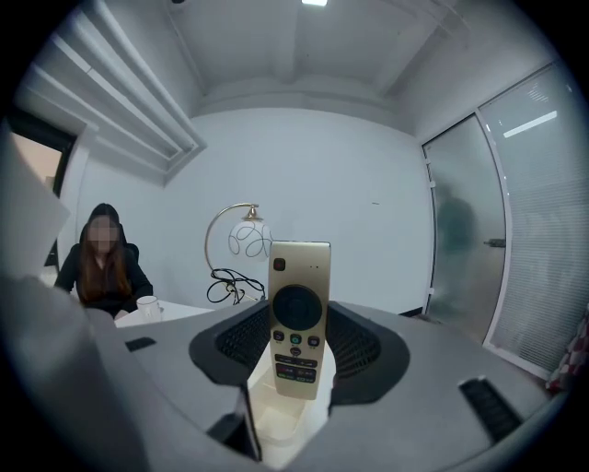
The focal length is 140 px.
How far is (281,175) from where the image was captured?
125.8 centimetres

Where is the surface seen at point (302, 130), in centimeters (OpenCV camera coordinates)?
(4.8, -110.0, 127.7)

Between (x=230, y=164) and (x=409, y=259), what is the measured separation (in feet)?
7.153

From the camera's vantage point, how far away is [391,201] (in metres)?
1.337

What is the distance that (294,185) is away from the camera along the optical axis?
1.266 m

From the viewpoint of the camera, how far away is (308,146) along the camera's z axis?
50.40 inches

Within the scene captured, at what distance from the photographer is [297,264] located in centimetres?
10.3

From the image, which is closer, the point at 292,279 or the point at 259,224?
the point at 292,279

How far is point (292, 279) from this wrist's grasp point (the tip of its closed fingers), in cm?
1.9

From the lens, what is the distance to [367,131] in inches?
52.64

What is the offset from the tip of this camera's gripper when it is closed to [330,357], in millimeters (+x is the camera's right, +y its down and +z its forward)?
(92, 262, 179)

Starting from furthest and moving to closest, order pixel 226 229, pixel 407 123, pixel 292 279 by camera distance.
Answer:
pixel 407 123
pixel 226 229
pixel 292 279

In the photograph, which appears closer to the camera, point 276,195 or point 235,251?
point 235,251

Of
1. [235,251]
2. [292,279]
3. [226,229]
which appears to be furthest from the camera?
[226,229]

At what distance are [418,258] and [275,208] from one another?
172.4cm

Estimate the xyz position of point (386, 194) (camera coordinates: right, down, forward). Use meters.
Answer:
(0.968, -0.438, 1.335)

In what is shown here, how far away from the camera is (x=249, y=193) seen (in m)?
1.236

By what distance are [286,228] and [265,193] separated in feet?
1.253

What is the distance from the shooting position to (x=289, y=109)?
127.1 cm

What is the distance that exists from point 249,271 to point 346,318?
50.54 inches

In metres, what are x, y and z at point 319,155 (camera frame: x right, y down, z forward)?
(0.222, -0.797, 1.287)

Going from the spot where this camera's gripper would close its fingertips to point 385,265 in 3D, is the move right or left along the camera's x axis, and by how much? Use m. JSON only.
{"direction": "right", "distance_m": 0.933}

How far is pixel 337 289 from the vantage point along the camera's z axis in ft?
4.241

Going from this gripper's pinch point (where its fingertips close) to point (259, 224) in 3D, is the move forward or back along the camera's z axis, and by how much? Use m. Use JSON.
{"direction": "forward", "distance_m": 0.270}

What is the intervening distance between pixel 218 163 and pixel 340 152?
1.253m

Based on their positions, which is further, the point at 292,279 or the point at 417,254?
the point at 417,254

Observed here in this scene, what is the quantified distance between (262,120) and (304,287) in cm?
176.1
